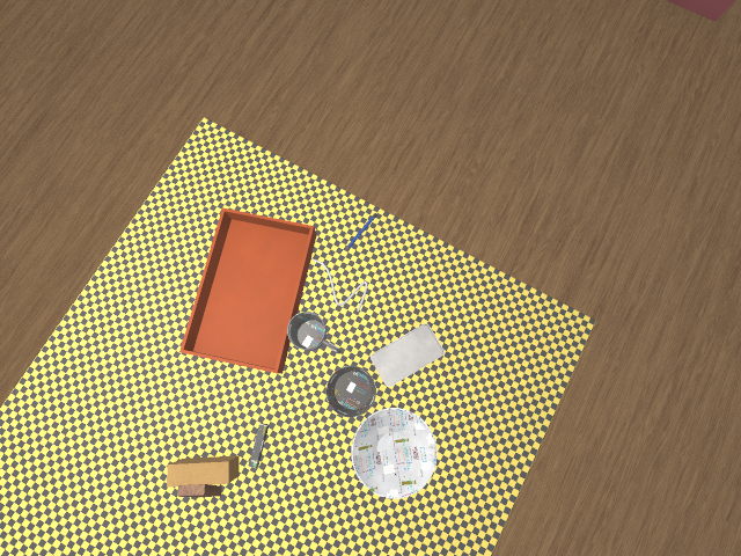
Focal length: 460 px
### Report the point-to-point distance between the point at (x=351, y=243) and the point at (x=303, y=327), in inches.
8.2

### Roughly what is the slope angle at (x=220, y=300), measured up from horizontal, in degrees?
0

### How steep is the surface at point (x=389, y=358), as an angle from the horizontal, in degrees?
0

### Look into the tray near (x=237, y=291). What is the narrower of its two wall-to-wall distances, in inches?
7.4

